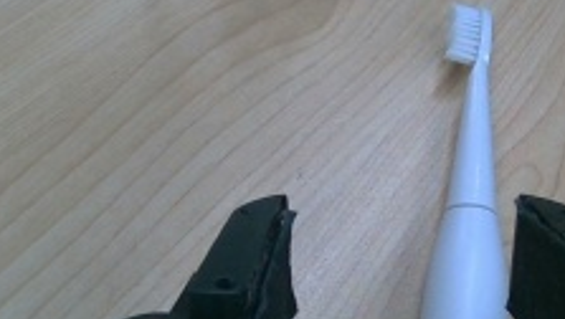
- From where this photo was taken, how far away is point (399, 193)?
- 7.1 in
- What's the range from the camera to point (239, 87)?
- 8.0 in
- Estimate how far from the lens point (272, 29) is.
- 8.4 in
- What's the z-distance of point (186, 173) from the camera?
- 7.4 in
- camera distance: point (247, 29) less than point (44, 274)? (Y/N)
- N
